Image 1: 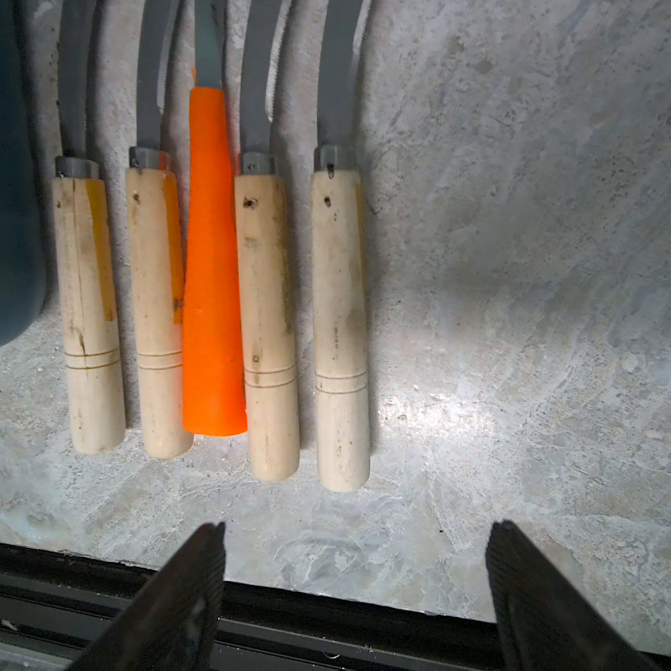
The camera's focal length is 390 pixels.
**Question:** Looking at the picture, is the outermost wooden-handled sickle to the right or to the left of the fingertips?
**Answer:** left

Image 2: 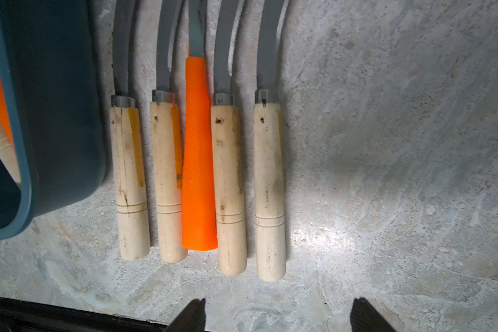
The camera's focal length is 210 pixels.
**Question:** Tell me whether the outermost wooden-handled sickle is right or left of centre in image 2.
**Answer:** left

